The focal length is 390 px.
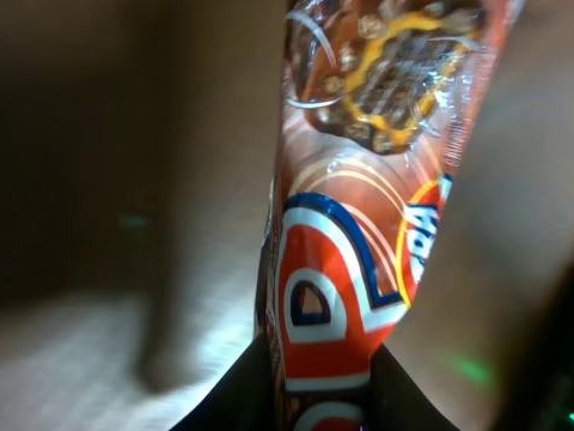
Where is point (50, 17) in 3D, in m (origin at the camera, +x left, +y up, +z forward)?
(0.063, 0.053, 0.107)

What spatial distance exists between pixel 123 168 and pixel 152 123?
16 millimetres

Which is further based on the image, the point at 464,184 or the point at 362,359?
the point at 464,184

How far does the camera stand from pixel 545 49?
226 mm

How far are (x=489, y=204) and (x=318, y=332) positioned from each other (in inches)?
7.19

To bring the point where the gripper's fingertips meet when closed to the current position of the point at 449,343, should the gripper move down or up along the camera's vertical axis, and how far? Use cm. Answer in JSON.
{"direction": "down", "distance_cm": 3.6}

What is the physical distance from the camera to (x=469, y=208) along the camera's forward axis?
20.0cm

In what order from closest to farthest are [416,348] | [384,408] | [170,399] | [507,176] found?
[384,408] → [170,399] → [416,348] → [507,176]

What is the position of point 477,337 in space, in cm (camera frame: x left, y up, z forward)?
(-11.3, -7.2, 22.1)

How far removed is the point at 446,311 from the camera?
20.2 cm

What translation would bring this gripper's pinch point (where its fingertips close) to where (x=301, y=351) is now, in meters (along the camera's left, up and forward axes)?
(0.003, 0.012, -0.031)

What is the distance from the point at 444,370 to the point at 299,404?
0.176 meters

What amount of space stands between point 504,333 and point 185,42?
0.241 metres

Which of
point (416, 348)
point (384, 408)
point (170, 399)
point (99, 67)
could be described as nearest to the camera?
point (384, 408)

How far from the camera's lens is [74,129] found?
11.2 cm

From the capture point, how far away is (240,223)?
14.1cm

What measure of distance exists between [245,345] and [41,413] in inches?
2.52

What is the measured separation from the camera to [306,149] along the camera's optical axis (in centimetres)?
6.6

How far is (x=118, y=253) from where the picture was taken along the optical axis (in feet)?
0.398

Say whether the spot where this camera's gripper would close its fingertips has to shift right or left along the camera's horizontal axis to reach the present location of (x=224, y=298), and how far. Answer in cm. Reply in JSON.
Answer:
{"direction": "left", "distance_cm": 2.8}

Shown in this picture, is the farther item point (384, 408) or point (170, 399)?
point (170, 399)

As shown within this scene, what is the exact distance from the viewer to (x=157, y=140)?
0.124 metres

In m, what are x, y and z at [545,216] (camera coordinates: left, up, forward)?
(-0.172, 0.000, 0.246)

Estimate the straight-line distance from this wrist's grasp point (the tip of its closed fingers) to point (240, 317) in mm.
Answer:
54

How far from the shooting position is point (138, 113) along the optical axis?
12.0 centimetres

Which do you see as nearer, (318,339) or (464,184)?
(318,339)

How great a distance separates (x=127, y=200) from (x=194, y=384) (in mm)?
68
